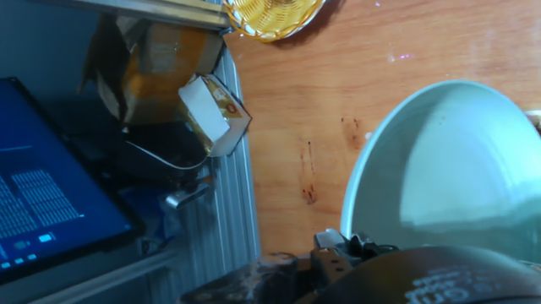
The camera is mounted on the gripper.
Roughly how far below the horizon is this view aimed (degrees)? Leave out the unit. 49
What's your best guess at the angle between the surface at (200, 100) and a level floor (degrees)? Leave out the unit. 33
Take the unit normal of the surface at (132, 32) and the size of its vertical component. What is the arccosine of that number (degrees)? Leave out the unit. 18
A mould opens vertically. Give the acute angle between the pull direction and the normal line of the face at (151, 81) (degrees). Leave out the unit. 87
